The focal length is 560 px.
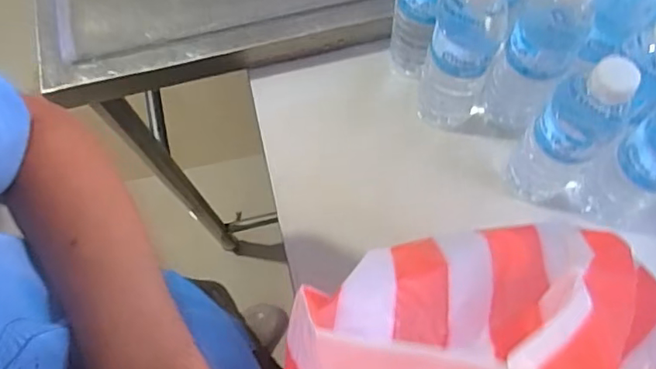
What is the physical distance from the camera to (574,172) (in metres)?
0.565

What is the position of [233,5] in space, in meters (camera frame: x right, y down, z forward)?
(-0.107, -0.202, 0.627)

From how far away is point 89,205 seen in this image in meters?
0.320

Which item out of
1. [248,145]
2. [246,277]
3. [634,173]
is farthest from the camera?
[248,145]

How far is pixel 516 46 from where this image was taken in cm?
48.8

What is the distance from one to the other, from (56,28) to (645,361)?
63.8 cm

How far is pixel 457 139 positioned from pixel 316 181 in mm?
163

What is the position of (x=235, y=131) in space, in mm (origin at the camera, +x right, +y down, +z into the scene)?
(-302, -174, 1830)

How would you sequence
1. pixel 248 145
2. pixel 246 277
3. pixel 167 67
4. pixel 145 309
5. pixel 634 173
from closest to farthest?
1. pixel 145 309
2. pixel 634 173
3. pixel 167 67
4. pixel 246 277
5. pixel 248 145

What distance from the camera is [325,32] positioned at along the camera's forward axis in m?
0.612

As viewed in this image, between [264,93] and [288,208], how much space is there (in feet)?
0.442

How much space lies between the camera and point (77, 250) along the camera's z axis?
0.992 ft

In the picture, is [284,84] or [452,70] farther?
[284,84]

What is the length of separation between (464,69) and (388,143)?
0.162 meters

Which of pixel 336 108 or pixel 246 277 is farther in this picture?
pixel 246 277

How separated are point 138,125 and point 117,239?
486 millimetres

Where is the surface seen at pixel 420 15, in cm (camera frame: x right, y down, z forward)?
(8.8, -16.1, 52.4)

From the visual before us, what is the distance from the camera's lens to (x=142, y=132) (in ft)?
2.526

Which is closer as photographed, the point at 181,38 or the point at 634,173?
the point at 634,173

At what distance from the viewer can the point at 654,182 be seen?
447mm

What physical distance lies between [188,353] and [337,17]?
0.444 meters

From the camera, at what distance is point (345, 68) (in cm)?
64.3

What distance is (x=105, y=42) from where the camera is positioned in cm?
62.3
